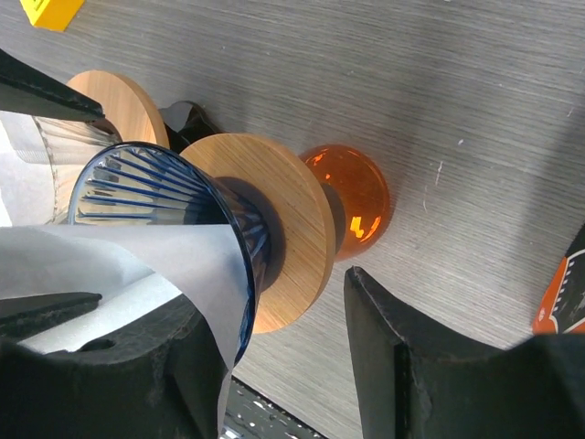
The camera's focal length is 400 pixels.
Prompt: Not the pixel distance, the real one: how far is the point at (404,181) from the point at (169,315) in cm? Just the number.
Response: 23.1

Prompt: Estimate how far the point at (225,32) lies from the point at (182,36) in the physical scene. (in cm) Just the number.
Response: 4.8

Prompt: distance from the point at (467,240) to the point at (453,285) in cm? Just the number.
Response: 3.6

